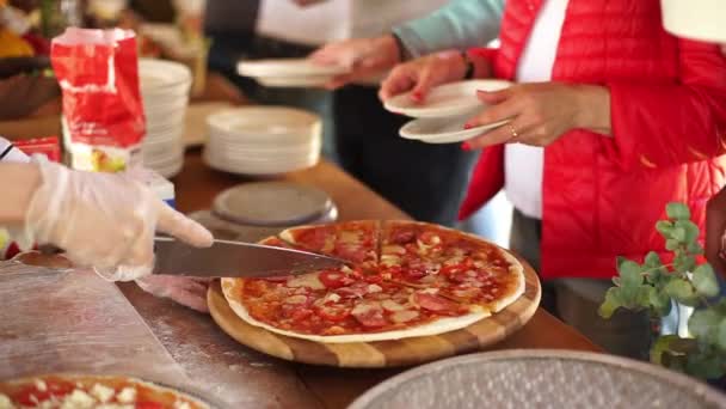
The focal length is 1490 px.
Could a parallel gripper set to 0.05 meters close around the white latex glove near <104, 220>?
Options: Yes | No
No
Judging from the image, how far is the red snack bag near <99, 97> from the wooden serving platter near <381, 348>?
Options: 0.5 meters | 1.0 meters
0.5 meters
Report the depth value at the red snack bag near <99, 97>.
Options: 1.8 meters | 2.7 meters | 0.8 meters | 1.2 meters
1.8 meters
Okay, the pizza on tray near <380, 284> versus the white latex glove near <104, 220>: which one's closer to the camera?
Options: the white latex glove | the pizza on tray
the white latex glove
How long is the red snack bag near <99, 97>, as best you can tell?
0.2 meters
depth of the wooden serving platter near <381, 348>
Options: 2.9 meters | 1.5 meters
1.5 meters
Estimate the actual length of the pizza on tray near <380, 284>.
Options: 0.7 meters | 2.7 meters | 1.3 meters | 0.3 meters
0.3 meters
